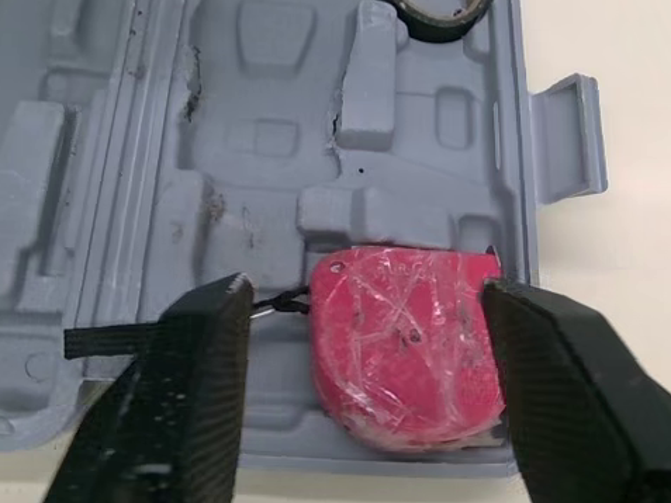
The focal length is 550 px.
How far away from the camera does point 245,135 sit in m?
0.182

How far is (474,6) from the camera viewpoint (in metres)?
0.197

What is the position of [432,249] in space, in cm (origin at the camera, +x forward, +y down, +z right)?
(16.9, -0.1, 2.9)

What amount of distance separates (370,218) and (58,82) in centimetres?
11.3

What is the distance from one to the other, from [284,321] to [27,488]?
8.6 centimetres

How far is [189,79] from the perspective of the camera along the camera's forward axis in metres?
0.177

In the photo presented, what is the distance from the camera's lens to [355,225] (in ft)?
0.553

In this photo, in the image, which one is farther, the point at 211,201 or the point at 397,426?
the point at 211,201

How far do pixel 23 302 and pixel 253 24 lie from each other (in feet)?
0.391

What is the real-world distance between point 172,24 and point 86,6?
35mm

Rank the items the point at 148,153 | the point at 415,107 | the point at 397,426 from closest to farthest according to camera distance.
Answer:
the point at 397,426
the point at 148,153
the point at 415,107

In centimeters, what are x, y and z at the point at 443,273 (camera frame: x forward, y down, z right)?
(16.2, 0.7, 3.2)

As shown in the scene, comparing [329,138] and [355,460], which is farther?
[329,138]

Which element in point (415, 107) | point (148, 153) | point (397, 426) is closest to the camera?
point (397, 426)

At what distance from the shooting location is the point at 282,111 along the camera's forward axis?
18.6 centimetres

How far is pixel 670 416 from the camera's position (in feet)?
0.204

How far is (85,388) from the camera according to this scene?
0.143 meters

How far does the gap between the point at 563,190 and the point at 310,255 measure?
0.262ft

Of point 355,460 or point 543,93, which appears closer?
point 355,460

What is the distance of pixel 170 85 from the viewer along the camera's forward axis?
17.5 centimetres

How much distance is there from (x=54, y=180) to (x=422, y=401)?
0.123 meters

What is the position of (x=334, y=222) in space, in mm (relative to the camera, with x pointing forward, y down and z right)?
(170, -9, -1)

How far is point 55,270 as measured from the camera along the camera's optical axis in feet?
0.513
